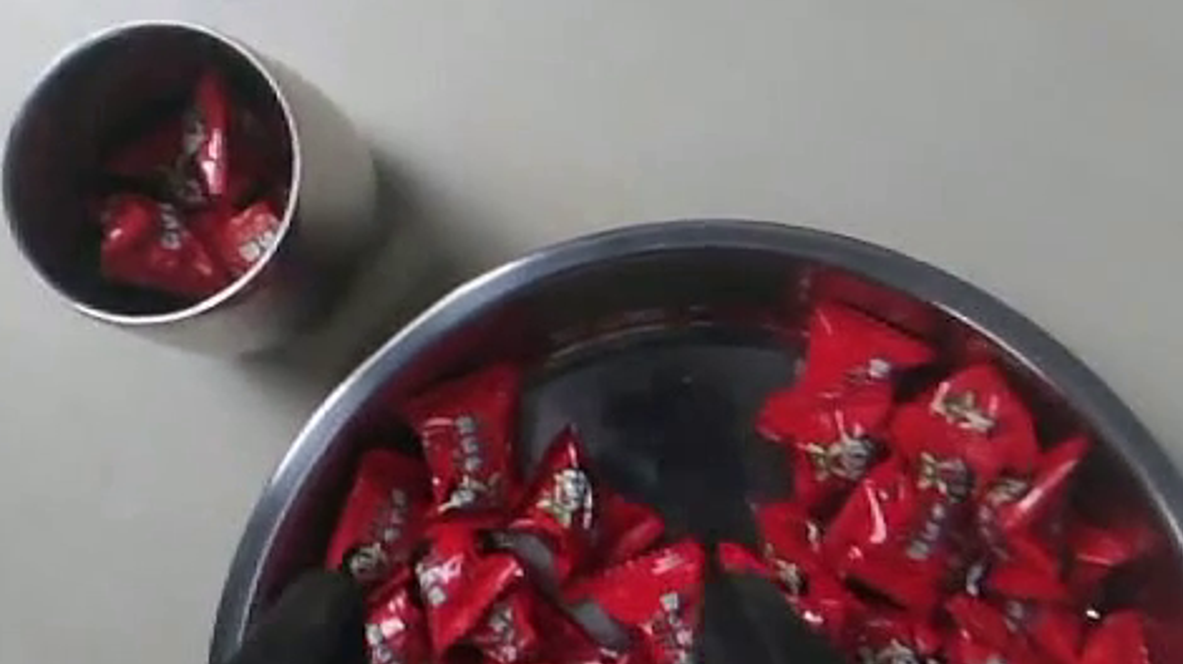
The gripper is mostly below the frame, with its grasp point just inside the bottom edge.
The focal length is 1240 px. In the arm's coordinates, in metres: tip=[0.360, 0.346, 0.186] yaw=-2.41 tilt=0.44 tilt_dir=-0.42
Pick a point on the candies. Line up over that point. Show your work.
Candies: pixel (897, 506)
Spot straight below the gripper: (667, 495)
Gap right in the picture ≈ 0.052 m
Gap up in the picture ≈ 0.001 m
Picture right, in the arm's axes = (cos(yaw), sin(yaw)) = (cos(-2.41), sin(-2.41)) = (-0.744, -0.668)
Picture up, in the arm's axes = (-sin(yaw), cos(yaw)) = (0.668, -0.744)
Move = gap right · picture right + gap up · picture up = 0.052 · (-0.744, -0.668) + 0.001 · (0.668, -0.744) = (-0.038, -0.035) m
Goal = tip + move = (0.360, 0.346) + (-0.038, -0.035) = (0.322, 0.311) m
Distance to move = √((-0.038)² + (-0.035)²) = 0.052 m
Already lined up (within 0.02 m)? 0.052 ≥ 0.02, so no
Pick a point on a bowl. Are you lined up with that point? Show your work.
Bowl: pixel (746, 245)
Spot straight below the gripper: (667, 495)
Gap right in the picture ≈ 0.019 m
Gap up in the picture ≈ 0.060 m
Picture right, in the arm's axes = (cos(yaw), sin(yaw)) = (cos(-2.41), sin(-2.41)) = (-0.744, -0.668)
Picture up, in the arm's axes = (-sin(yaw), cos(yaw)) = (0.668, -0.744)
Move = gap right · picture right + gap up · picture up = 0.019 · (-0.744, -0.668) + 0.060 · (0.668, -0.744) = (0.026, -0.057) m
Goal = tip + move = (0.360, 0.346) + (0.026, -0.057) = (0.386, 0.289) m
Distance to move = √(0.026² + (-0.057)²) = 0.063 m
Lined up (within 0.02 m)? 0.063 ≥ 0.02, so no
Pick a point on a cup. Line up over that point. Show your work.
Cup: pixel (323, 182)
Spot straight below the gripper: (667, 495)
Gap right in the picture ≈ -0.073 m
Gap up in the picture ≈ 0.070 m
Picture right, in the arm's axes = (cos(yaw), sin(yaw)) = (cos(-2.41), sin(-2.41)) = (-0.744, -0.668)
Picture up, in the arm's axes = (-sin(yaw), cos(yaw)) = (0.668, -0.744)
Move = gap right · picture right + gap up · picture up = -0.073 · (-0.744, -0.668) + 0.070 · (0.668, -0.744) = (0.101, -0.003) m
Goal = tip + move = (0.360, 0.346) + (0.101, -0.003) = (0.461, 0.343) m
Distance to move = √(0.101² + (-0.003)²) = 0.101 m
Already lined up (within 0.02 m)? 0.101 ≥ 0.02, so no
